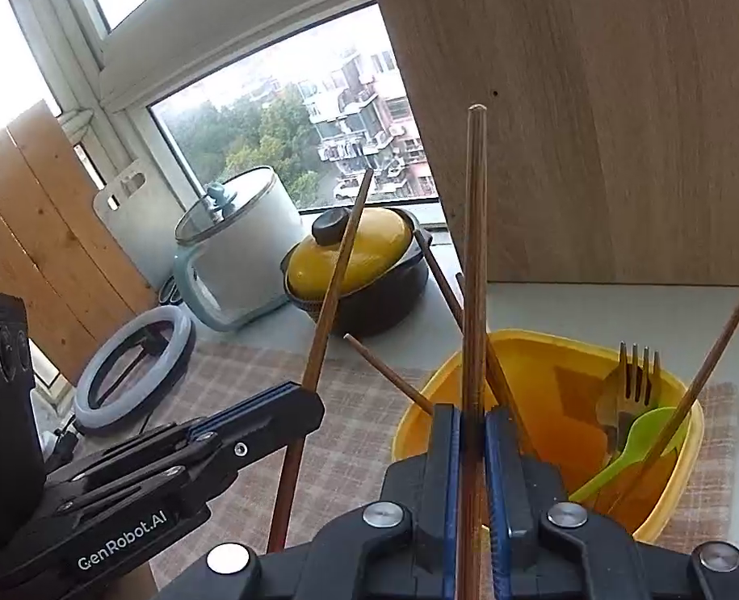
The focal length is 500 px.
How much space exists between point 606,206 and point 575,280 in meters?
0.095

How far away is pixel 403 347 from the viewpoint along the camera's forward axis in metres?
0.522

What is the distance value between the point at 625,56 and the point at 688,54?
2.03 inches

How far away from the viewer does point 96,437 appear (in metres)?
0.655

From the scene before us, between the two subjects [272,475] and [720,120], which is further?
[272,475]

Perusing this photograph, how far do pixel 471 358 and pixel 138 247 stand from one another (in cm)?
88.5

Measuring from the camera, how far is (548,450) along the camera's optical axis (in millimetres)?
320

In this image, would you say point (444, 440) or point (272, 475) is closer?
point (444, 440)

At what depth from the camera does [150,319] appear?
0.789m

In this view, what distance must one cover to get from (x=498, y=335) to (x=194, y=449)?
0.182 metres

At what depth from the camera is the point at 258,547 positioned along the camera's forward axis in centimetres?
40.7

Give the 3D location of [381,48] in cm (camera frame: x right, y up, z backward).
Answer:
(0.5, 30.3, -54.7)

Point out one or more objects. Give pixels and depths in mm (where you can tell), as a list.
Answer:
- ring light (136,372)
- wooden board (686,65): 293 mm
- white pot (241,243): 622 mm
- yellow tub (564,364): 265 mm
- green spoon (637,441): 220 mm
- metal fork (633,380): 224 mm

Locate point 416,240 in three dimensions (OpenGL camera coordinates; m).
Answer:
(0.048, 0.062, -0.516)

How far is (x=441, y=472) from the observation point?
94 mm

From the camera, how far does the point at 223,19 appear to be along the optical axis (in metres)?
0.539

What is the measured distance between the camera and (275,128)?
729 millimetres
